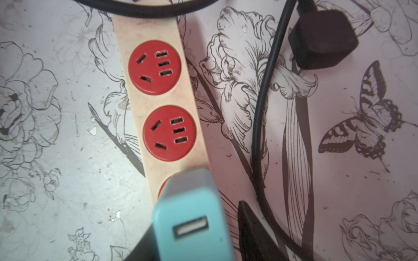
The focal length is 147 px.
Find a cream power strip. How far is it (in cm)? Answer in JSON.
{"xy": [145, 27], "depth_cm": 10.6}
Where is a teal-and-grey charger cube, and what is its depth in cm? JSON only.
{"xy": [192, 203], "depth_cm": 5.8}
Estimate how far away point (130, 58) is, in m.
0.104
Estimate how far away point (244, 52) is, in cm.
13.6
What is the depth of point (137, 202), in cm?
12.9
